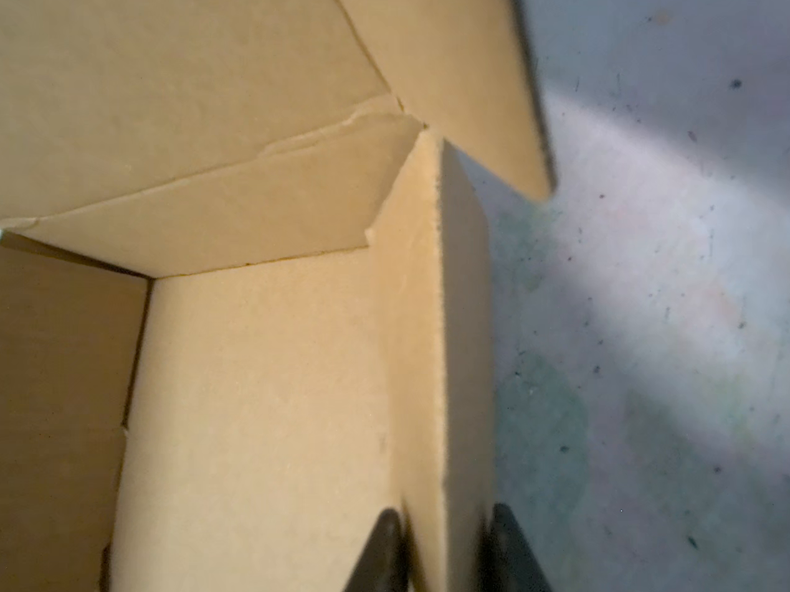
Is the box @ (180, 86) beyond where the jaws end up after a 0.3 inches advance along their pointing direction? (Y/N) Y
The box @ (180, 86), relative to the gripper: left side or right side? left
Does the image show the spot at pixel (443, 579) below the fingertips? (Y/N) Y
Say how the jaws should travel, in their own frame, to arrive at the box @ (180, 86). 1.7 inches to the left, then 3.3 inches up, then 0.8 inches forward
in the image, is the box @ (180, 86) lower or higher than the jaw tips higher
